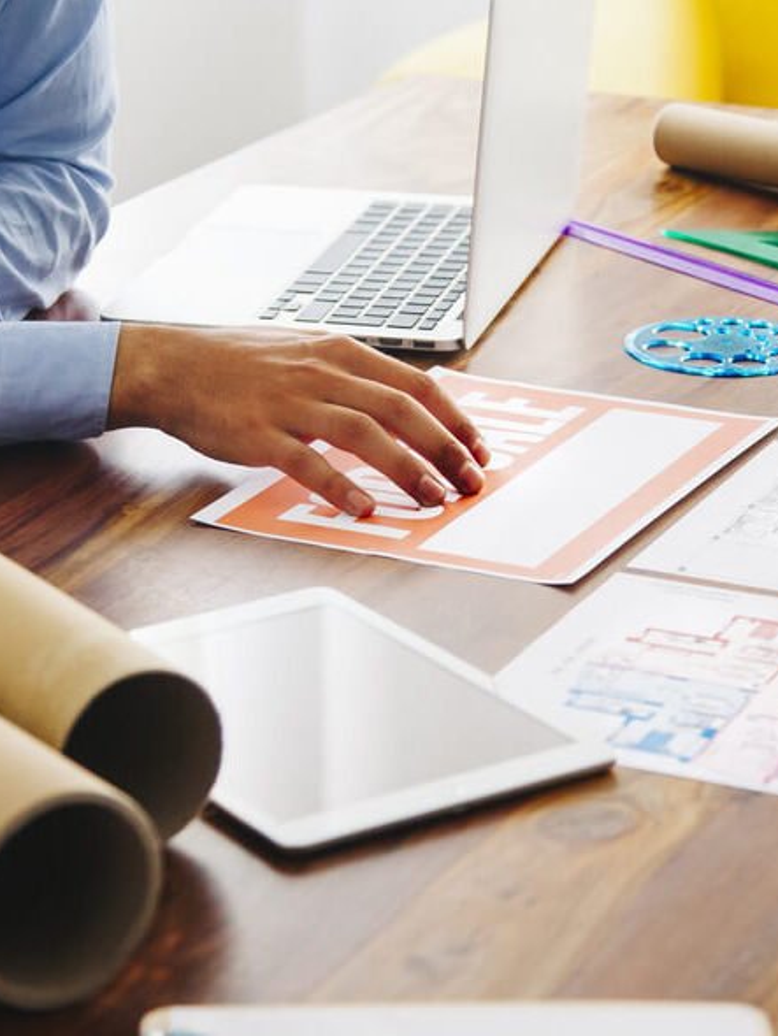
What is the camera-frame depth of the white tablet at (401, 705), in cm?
119.7
